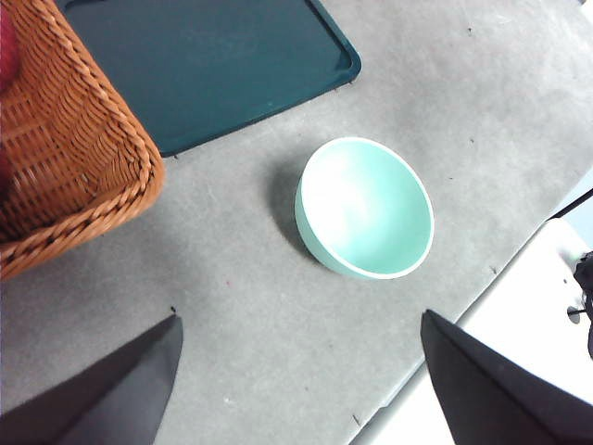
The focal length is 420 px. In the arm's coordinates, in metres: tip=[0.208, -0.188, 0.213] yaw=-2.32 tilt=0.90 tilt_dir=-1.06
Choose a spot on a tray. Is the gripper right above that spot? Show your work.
Tray: pixel (199, 65)
Spot straight below the gripper: (201, 394)
Offset right in the picture ≈ -0.036 m
Offset up in the picture ≈ 0.270 m
Picture right, in the arm's axes = (cos(yaw), sin(yaw)) = (cos(-2.32), sin(-2.32)) = (-0.681, -0.732)
Picture up, in the arm's axes = (-sin(yaw), cos(yaw)) = (0.732, -0.681)
Move = offset right * picture right + offset up * picture up = -0.036 * (-0.681, -0.732) + 0.270 * (0.732, -0.681) = (0.222, -0.158) m
New position = tip + move = (0.208, -0.188) + (0.222, -0.158) = (0.430, -0.346) m
Distance to move = sqrt(0.222^2 + (-0.158)^2) = 0.272 m
Lined up (within 0.02 m)? 0.272 >= 0.02, so no
